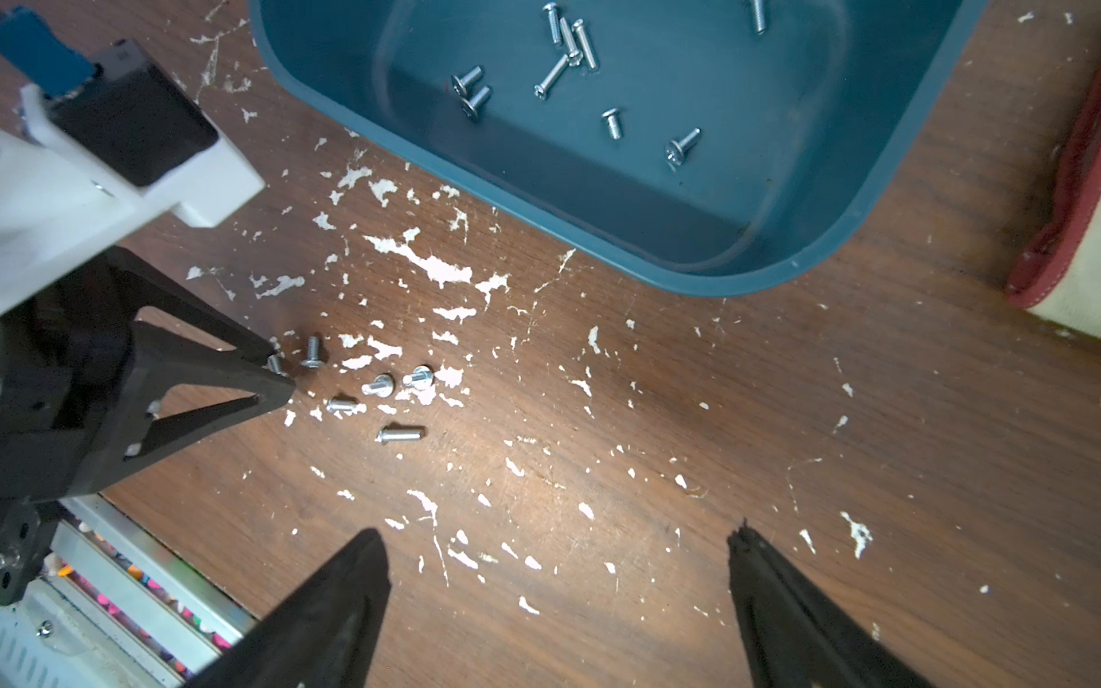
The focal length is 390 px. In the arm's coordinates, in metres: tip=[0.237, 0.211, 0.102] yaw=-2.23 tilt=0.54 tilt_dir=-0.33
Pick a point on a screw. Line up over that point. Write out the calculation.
Screw: at (678, 147)
Where the gripper would land: (593, 454)
Offset right in the picture ≈ 0.040 m
Offset up in the picture ≈ 0.135 m
Picture right, in the arm's axes = (cos(yaw), sin(yaw)) = (cos(-2.23), sin(-2.23)) = (-0.612, -0.790)
Picture up, in the arm's axes = (-sin(yaw), cos(yaw)) = (0.790, -0.612)
Move = offset right × picture right + offset up × picture up = 0.040 × (-0.612, -0.790) + 0.135 × (0.790, -0.612) = (0.082, -0.114) m
Target = tip + move = (0.237, 0.211) + (0.082, -0.114) = (0.319, 0.097) m
Length of the move = √(0.082² + (-0.114)²) = 0.140 m
Lined up to begin with (within 0.02 m)? 0.140 ≥ 0.02, so no
